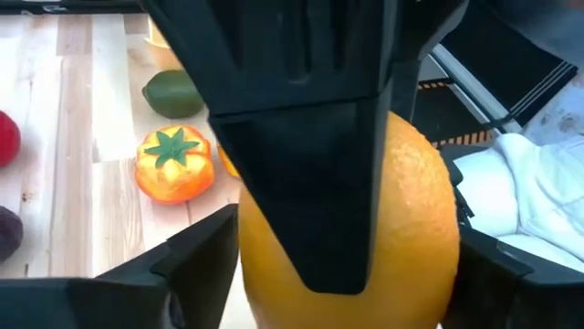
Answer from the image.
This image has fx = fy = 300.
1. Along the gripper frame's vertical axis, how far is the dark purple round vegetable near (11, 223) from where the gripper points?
The up/down move of the end effector in its own frame that lines it up with the dark purple round vegetable near (11, 223) is 7.1 centimeters down.
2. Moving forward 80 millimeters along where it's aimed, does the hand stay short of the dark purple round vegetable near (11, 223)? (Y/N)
Y
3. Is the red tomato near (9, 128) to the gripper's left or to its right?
From what I can see, left.
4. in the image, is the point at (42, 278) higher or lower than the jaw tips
In the image, the point at (42, 278) appears lower than the jaw tips.
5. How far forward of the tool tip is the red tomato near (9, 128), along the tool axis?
Around 18.3 centimeters forward.
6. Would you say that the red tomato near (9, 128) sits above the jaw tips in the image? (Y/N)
Y.
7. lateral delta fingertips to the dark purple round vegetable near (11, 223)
For the dark purple round vegetable near (11, 223): 24.6 centimeters left.
